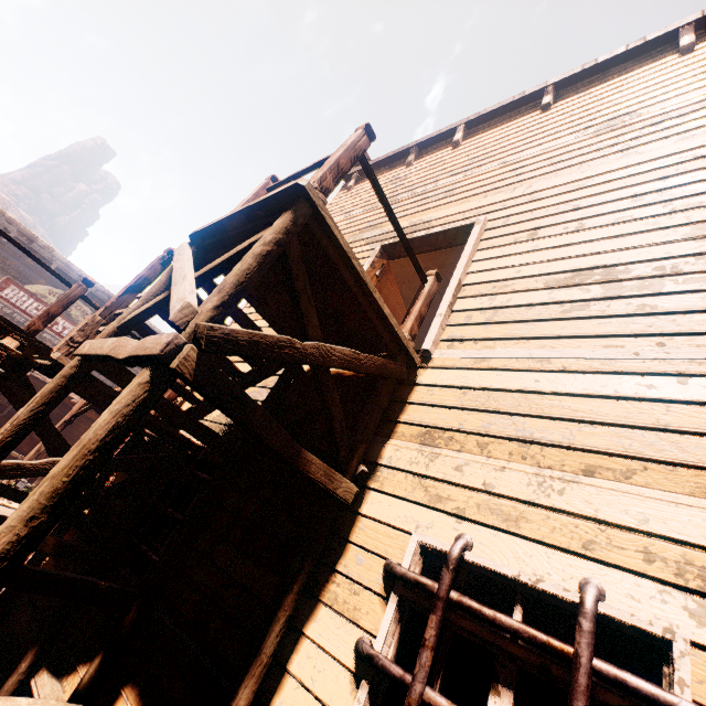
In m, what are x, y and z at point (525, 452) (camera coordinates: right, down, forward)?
(1.22, 0.71, 2.49)

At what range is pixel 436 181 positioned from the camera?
258 inches

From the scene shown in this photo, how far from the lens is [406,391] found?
11.3ft

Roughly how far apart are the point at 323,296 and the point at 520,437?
199 centimetres

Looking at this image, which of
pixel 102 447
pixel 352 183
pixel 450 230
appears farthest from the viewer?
pixel 352 183

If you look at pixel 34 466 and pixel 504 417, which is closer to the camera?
pixel 504 417

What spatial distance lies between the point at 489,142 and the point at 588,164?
2574 millimetres

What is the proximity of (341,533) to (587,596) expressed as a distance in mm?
1649

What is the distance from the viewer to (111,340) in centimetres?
235

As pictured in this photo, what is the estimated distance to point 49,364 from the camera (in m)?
3.70

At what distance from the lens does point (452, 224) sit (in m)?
4.91

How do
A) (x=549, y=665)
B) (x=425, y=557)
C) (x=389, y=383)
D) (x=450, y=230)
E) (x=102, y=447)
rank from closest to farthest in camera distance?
(x=102, y=447) < (x=549, y=665) < (x=425, y=557) < (x=389, y=383) < (x=450, y=230)

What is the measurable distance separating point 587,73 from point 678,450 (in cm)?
687

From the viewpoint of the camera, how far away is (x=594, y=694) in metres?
1.59

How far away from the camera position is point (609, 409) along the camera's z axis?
7.84 feet

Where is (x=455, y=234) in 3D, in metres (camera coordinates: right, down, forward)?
(1.42, -1.65, 4.92)

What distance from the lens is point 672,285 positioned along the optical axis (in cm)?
275

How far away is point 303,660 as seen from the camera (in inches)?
92.0

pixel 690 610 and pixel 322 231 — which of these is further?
pixel 322 231

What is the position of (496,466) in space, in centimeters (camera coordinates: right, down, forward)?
(103, 81, 252)

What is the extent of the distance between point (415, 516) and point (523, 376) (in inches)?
55.7

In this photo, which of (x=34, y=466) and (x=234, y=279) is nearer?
(x=234, y=279)

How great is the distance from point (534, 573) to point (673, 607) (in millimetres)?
593
